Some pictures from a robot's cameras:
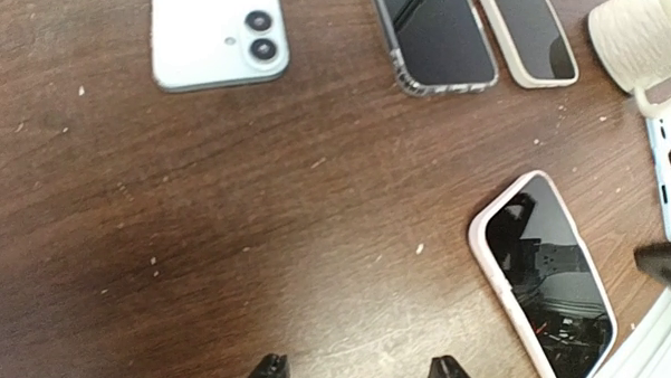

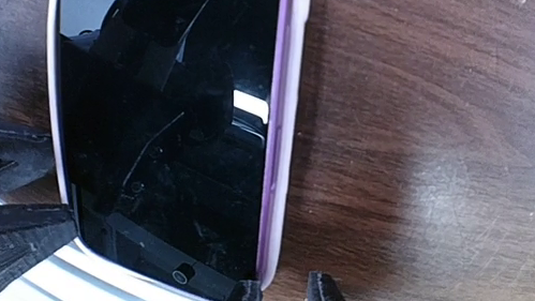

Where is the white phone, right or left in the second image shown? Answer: Left
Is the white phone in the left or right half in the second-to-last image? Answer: Right
